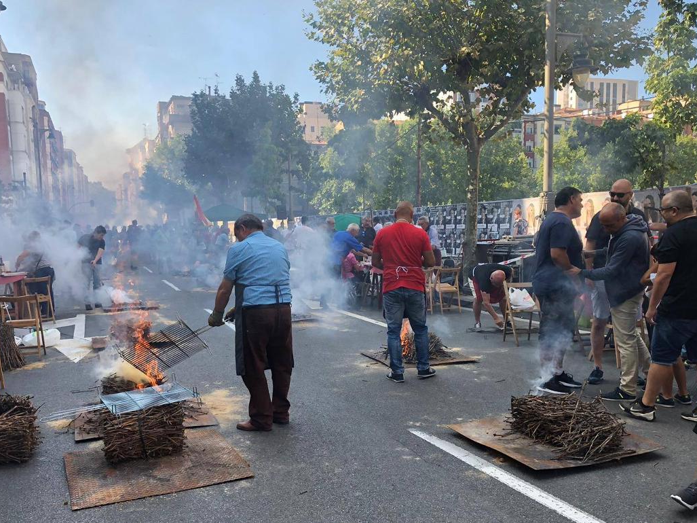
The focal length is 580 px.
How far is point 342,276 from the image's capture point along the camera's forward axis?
12635 millimetres

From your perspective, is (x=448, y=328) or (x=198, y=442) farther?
(x=448, y=328)

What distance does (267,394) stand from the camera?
5056 millimetres

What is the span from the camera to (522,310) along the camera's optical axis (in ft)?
28.7

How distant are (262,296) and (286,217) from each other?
29.6m

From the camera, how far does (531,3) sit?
12.6 meters

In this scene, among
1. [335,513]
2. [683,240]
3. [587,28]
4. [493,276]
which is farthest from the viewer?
[587,28]

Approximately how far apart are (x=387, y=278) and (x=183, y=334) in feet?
7.58

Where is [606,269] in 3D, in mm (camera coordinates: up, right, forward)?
(-71, 2356, 5300)

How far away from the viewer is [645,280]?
522 cm

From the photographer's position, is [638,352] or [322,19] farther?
[322,19]

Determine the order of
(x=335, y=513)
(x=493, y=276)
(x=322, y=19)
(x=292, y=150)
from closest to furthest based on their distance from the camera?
(x=335, y=513) → (x=493, y=276) → (x=322, y=19) → (x=292, y=150)

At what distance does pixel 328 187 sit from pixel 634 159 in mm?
44721

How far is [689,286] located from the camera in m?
4.56

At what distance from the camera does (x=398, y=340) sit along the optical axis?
6486mm

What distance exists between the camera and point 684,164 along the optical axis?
42.9 metres

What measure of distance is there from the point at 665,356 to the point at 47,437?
5.15 meters

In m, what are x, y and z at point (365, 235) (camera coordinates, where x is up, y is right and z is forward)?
(0.66, 0.43, 14.76)

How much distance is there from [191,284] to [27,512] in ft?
50.4

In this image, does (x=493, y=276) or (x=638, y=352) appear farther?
(x=493, y=276)

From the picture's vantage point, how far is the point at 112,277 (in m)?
20.8

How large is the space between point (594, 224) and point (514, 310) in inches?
111

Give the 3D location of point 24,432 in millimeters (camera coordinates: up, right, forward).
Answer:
(-1286, -2438, 4425)
